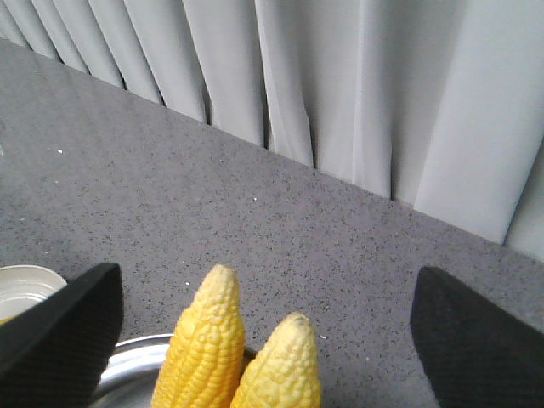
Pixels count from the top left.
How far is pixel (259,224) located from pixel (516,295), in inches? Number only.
11.4
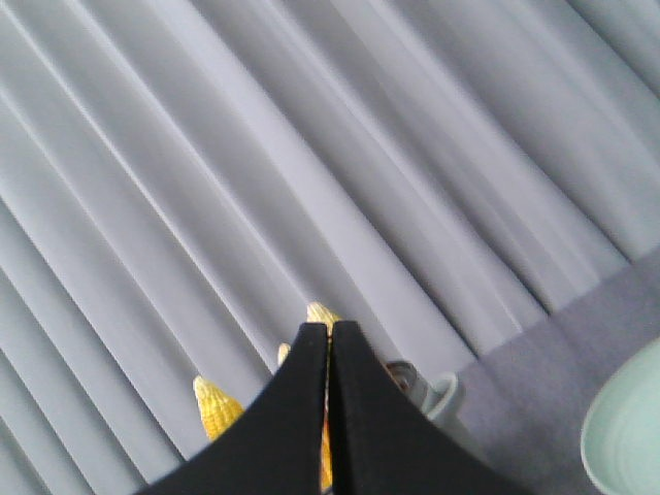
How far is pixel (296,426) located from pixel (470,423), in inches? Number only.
23.5
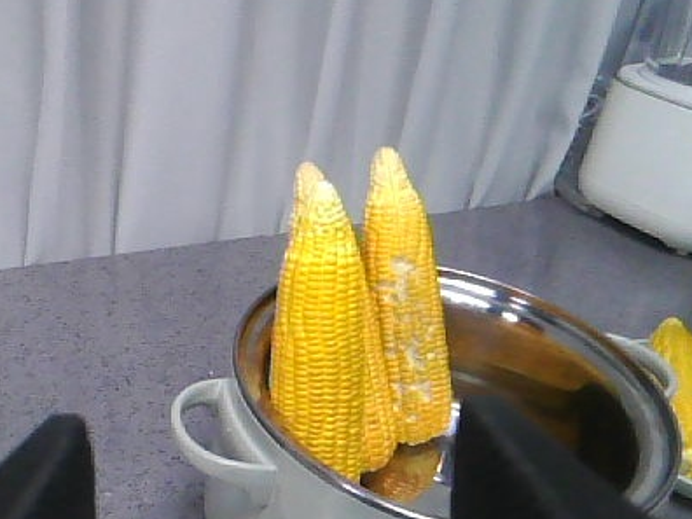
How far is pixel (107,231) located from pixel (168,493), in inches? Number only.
12.8
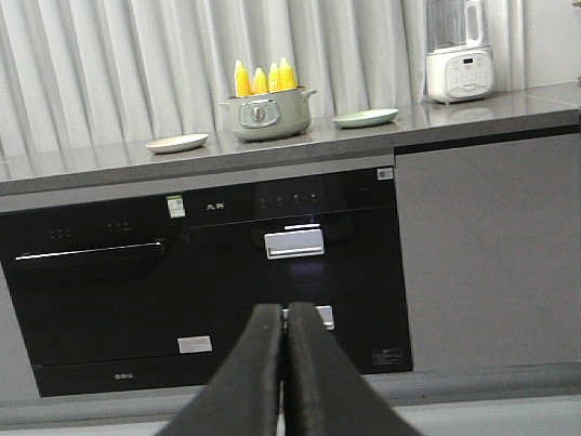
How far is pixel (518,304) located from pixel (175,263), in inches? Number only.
38.7
